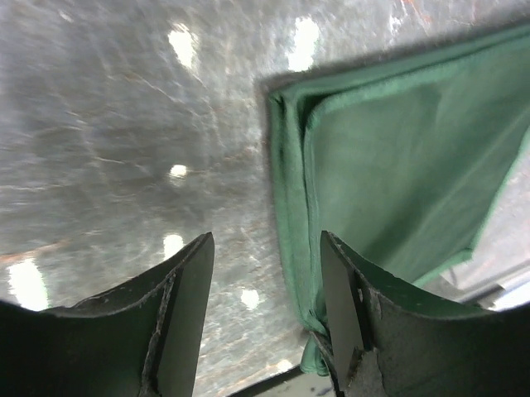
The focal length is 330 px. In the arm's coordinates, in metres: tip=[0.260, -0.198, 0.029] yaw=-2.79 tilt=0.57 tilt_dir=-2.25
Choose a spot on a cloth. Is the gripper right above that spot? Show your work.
Cloth: at (394, 153)
Spot straight below the gripper: (245, 215)
Error right in the image ≈ 0.098 m
Error up in the image ≈ 0.012 m
Image right, in the arm's axes = (cos(yaw), sin(yaw)) = (cos(-2.79), sin(-2.79)) = (-0.939, -0.344)
Image up, in the arm's axes = (-sin(yaw), cos(yaw)) = (0.344, -0.939)
Move = error right × image right + error up × image up = 0.098 × (-0.939, -0.344) + 0.012 × (0.344, -0.939) = (-0.088, -0.045) m
Goal = tip + move = (0.260, -0.198) + (-0.088, -0.045) = (0.172, -0.243) m
Length of the move = √((-0.088)² + (-0.045)²) = 0.099 m
Lined up (within 0.02 m)? 0.099 ≥ 0.02, so no
